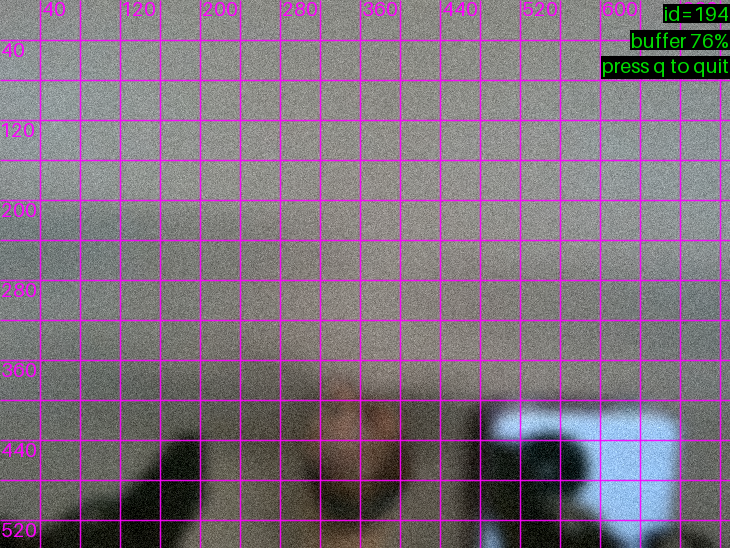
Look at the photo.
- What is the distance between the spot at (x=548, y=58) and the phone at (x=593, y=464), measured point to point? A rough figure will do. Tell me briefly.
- Around 16 cm, point to point.
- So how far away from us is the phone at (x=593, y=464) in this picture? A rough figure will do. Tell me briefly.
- 19 cm from the camera.
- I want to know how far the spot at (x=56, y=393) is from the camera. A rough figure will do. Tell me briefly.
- Roughly 21 cm.
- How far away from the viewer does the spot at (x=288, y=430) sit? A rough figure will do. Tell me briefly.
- Approximately 21 cm.
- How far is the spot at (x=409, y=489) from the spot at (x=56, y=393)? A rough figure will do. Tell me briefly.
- roughly 15 cm
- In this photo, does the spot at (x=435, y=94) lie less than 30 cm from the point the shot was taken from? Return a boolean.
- True
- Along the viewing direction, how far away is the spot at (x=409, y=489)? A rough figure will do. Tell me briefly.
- That's 21 cm.
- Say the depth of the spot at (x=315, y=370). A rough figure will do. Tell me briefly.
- The spot at (x=315, y=370) sits about 20 cm away.
